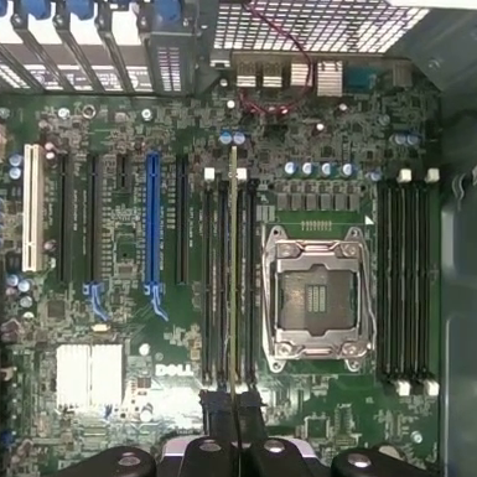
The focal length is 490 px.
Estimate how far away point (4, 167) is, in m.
0.338
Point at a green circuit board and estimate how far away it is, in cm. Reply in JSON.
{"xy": [139, 378], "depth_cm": 34.0}
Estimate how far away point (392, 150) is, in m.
0.352
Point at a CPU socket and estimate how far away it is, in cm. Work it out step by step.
Pixel: (317, 312)
Opposite edges: (317, 241), (319, 359)
Apparent span = sqrt((319 - 317)^2 + (359 - 241)^2) = 118 px
True span: about 8.3 cm
Distance from the camera = focal length * true span / apparent span = 490 * 8.3 / 118 = 34.5 cm
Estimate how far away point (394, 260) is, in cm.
34.7
